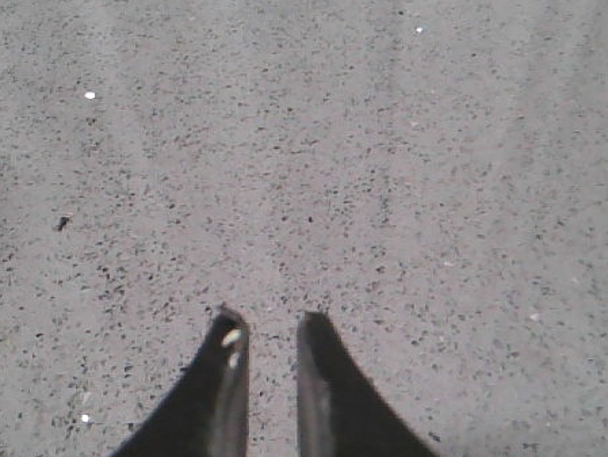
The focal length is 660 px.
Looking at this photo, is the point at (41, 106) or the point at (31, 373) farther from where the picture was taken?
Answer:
the point at (41, 106)
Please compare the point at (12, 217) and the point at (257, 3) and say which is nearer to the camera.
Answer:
the point at (12, 217)
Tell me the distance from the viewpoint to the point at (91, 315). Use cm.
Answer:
25.8 cm
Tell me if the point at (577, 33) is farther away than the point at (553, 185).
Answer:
yep
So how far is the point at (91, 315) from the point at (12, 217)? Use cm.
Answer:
7.2 cm
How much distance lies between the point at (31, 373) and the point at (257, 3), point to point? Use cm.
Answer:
27.4 cm
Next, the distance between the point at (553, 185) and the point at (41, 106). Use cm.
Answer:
26.2 cm
